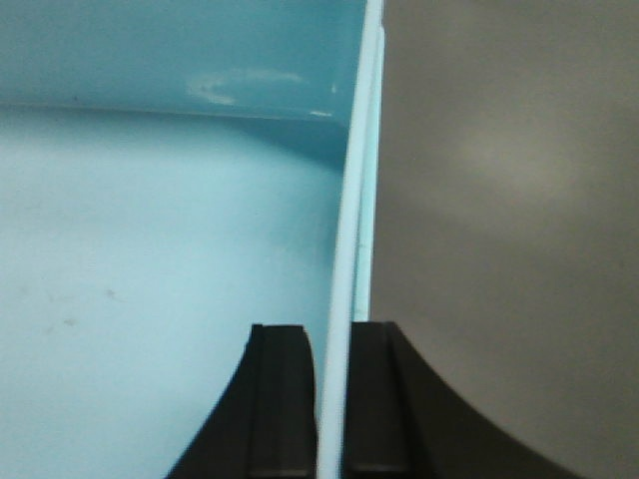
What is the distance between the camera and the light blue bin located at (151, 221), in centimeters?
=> 20.9cm
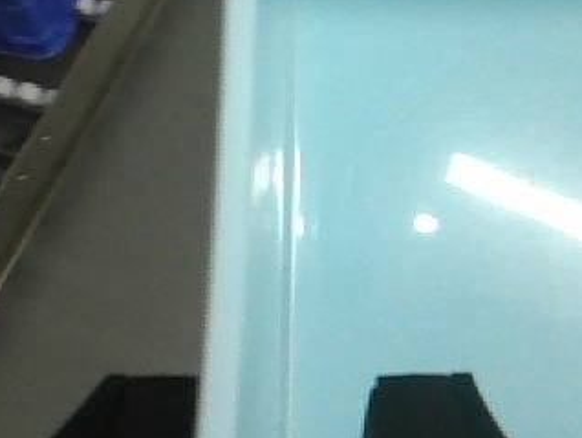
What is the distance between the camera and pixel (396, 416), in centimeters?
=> 9.8cm
